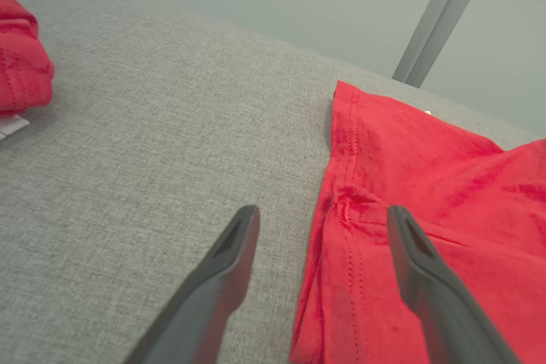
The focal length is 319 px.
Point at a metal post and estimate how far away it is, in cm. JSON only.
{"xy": [437, 25], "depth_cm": 62.1}
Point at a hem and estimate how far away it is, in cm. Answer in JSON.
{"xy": [347, 280], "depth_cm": 14.0}
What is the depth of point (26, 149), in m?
0.147
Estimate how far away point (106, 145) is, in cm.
16.3
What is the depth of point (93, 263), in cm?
12.3
